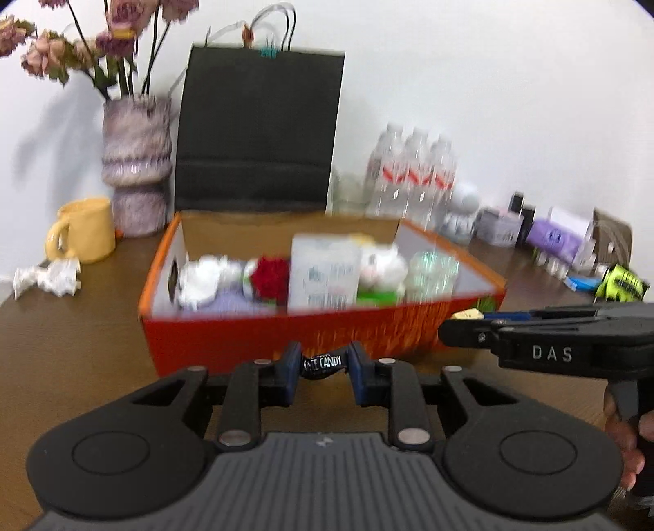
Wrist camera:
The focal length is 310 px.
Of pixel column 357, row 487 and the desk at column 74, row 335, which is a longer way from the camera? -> desk at column 74, row 335
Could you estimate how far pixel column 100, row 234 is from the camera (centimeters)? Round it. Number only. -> 36
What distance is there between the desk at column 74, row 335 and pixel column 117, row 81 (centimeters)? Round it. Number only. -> 39
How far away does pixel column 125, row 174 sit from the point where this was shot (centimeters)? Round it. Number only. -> 39
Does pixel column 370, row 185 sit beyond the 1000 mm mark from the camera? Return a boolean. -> False
